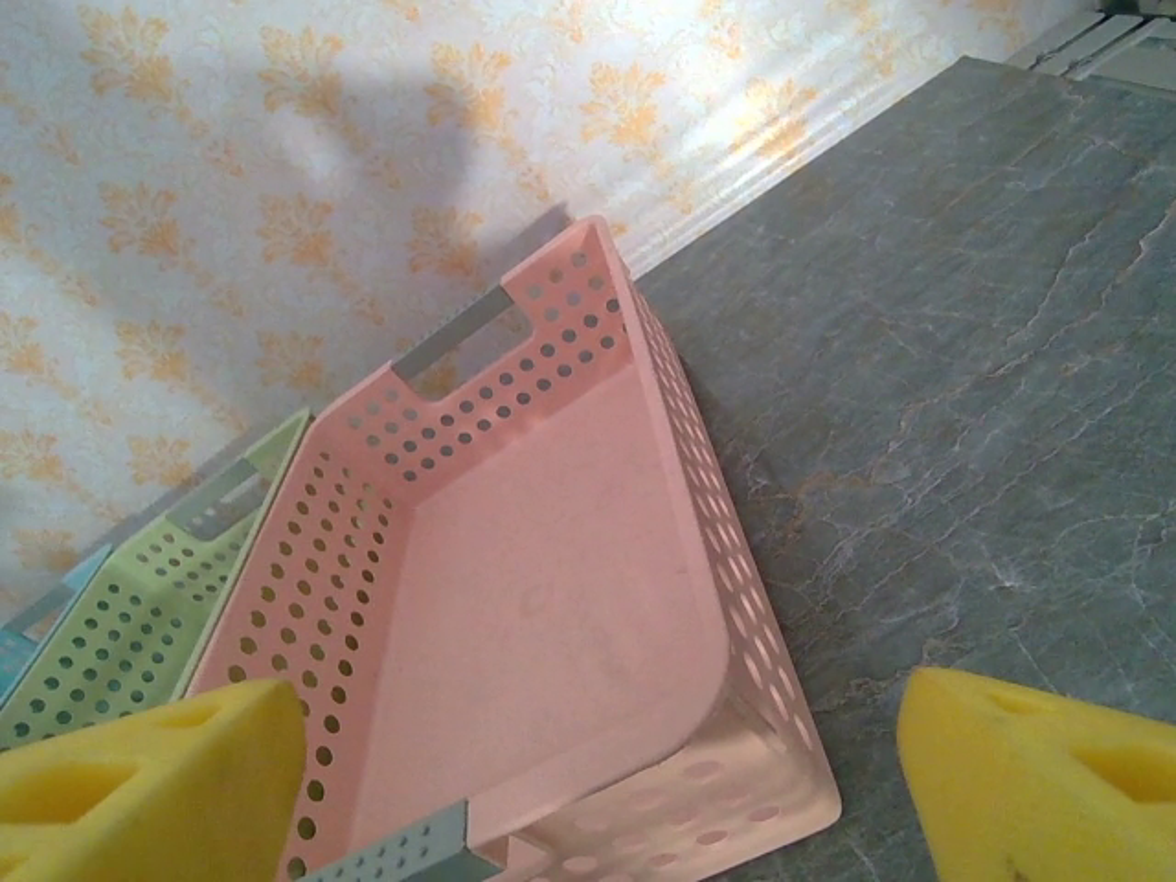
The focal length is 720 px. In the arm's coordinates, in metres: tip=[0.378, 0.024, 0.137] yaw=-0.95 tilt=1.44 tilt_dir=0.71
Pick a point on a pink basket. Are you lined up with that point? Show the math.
Pink basket: at (533, 609)
Spot straight below the gripper: below the image
Offset right in the image ≈ -0.112 m
Offset up in the image ≈ 0.154 m
Image right, in the arm's axes = (cos(yaw), sin(yaw)) = (cos(-0.95), sin(-0.95)) = (0.582, -0.813)
Image up, in the arm's axes = (-sin(yaw), cos(yaw)) = (0.813, 0.582)
Move = offset right × image right + offset up × image up = -0.112 × (0.582, -0.813) + 0.154 × (0.813, 0.582) = (0.060, 0.181) m
Goal = tip + move = (0.378, 0.024) + (0.060, 0.181) = (0.438, 0.205) m
Distance to move = √(0.060² + 0.181²) = 0.191 m
Lined up (within 0.02 m)? 0.191 ≥ 0.02, so no
